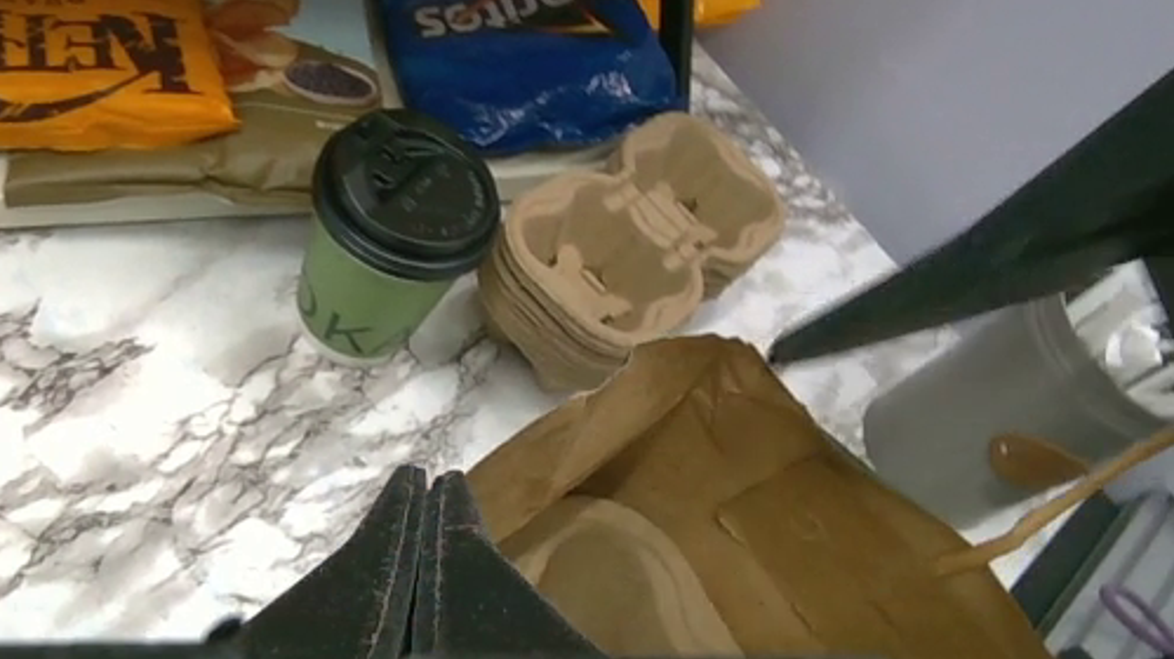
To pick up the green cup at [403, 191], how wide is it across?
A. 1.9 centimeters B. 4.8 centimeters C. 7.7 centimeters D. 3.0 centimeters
C. 7.7 centimeters
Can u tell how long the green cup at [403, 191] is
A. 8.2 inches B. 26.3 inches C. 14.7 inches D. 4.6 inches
D. 4.6 inches
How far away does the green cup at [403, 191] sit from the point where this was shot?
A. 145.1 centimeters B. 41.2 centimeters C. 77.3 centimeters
B. 41.2 centimeters
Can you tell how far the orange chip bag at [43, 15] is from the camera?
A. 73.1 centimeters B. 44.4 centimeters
B. 44.4 centimeters
